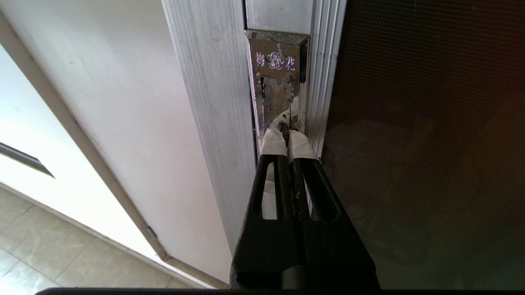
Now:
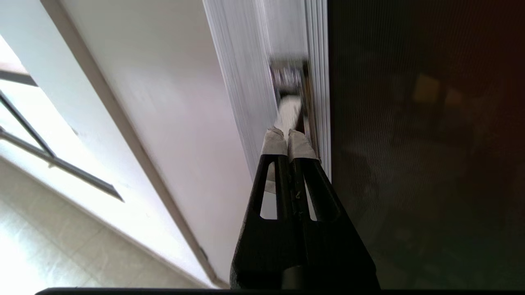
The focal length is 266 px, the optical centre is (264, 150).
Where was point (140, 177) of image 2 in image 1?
[74, 153]
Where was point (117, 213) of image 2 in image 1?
[48, 191]
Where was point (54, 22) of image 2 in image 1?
out of view
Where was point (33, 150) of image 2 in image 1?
out of view
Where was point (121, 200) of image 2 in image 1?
[51, 175]
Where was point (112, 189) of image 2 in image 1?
[39, 164]
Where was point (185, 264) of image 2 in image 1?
[132, 242]
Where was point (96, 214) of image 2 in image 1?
[22, 191]
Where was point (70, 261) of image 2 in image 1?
out of view
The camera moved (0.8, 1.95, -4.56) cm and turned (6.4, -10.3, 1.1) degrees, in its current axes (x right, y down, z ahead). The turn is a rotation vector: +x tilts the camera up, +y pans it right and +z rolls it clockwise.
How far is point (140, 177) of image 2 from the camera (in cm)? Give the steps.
In image 1: (74, 153)
Lens distortion: small
With the camera's turn undone = (74, 153) rotated by (-6.4, 10.3, -1.1) degrees = (138, 184)
Shift in y = 184 - 177 = 7 px, too small to triangulate
Estimated depth ≈ 102.1 cm
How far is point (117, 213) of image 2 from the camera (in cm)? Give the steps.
In image 1: (48, 191)
Lens distortion: small
With the camera's turn undone = (48, 191) rotated by (-6.4, 10.3, -1.1) degrees = (115, 219)
Shift in y = 219 - 213 = 6 px, too small to triangulate
Estimated depth ≈ 166.6 cm
